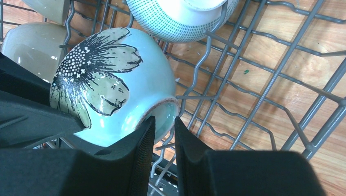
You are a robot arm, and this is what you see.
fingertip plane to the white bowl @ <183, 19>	5.6 centimetres.
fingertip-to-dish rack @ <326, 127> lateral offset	9.0 centimetres right.
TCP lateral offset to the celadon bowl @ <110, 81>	3.5 centimetres left.
